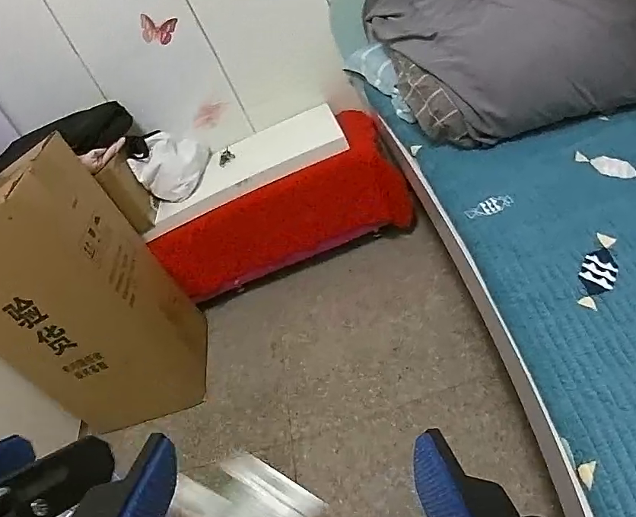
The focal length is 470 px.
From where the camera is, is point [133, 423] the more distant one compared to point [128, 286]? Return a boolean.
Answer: true
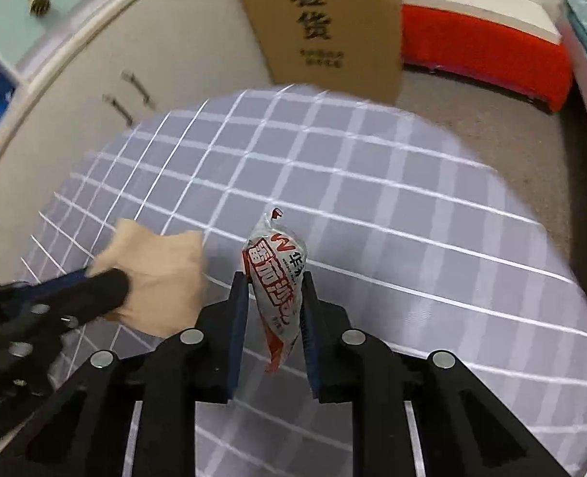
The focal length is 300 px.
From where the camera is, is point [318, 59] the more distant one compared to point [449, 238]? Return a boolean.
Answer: true
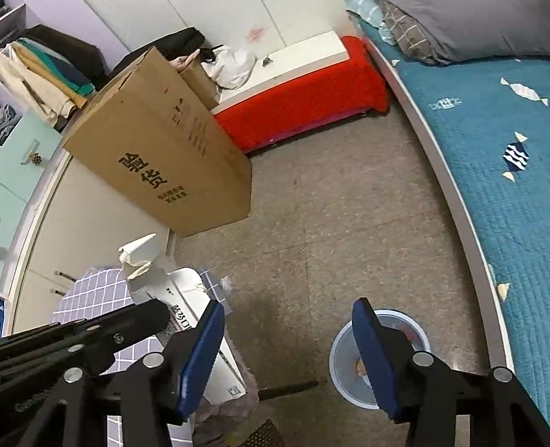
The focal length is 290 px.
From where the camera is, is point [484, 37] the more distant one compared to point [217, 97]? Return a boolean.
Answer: false
